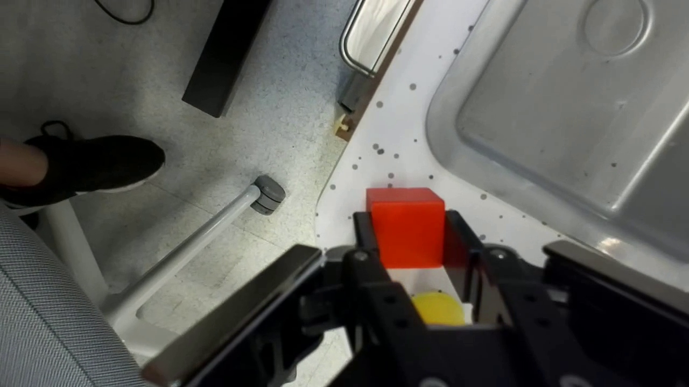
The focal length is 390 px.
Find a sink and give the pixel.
(543, 129)

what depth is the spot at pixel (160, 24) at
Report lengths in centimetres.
70.4

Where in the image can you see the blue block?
not in the image

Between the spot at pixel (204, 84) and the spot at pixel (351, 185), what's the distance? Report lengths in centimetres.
57.2

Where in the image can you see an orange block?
(408, 234)

